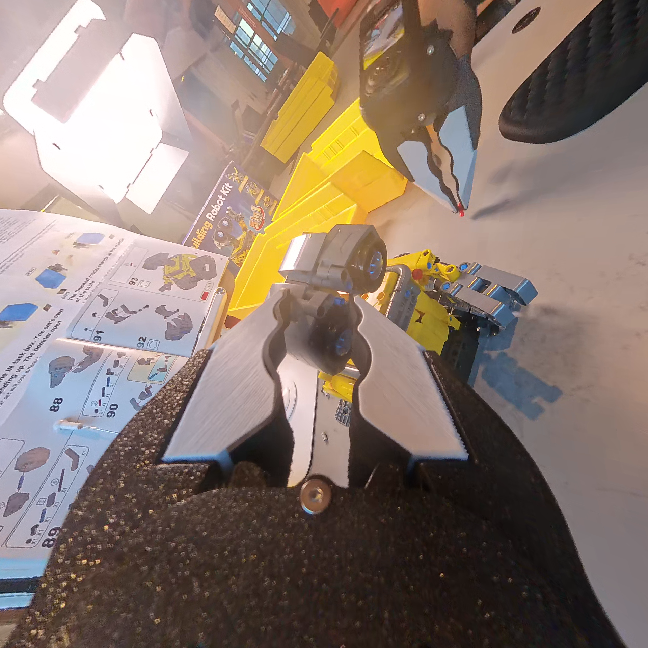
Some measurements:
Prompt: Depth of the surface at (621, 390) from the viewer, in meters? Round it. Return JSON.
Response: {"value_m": 0.17}

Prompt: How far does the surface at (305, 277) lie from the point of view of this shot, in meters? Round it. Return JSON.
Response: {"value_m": 0.15}

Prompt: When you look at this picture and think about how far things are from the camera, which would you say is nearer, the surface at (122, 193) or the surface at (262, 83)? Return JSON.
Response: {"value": "surface at (122, 193)"}

